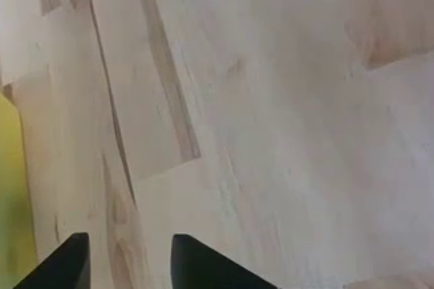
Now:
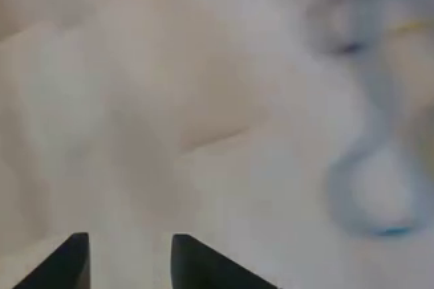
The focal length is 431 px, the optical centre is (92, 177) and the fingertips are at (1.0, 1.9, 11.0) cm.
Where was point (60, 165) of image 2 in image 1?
[211, 84]
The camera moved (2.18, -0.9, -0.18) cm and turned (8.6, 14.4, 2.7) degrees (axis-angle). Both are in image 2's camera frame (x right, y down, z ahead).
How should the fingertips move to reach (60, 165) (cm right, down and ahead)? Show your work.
Same point in image 1: (211, 84)
Lens distortion: small
Without the rotation = (211, 84) rotated by (-8.6, -14.4, -2.7) degrees = (96, 150)
Shift in x = 96 - 60 = 36 px
Pixels from centre = 96 - 92 = 4 px
Depth = (focal length * move right - pixels from centre * move ahead) / shift = (431 * 2.18 - 4 * (-0.18)) / 36 = (939.58 - (-0.72)) / 36 = 940.3 / 36 = 26.1 cm
Right of the camera = (x - centre x) * depth / focal length = (60 - 92) * 26.1 / 431 = -1.9 cm
Down from the camera = (y - centre y) * depth / focal length = (165 - 177) * 26.1 / 431 = -0.7 cm
From the fingertips = (right, down, depth) - fingertips = (-1.9, -0.7, 26.1) - (1.0, 1.9, 11.0) = (-2.9, -2.6, 15.1) cm
Between the fingers? no
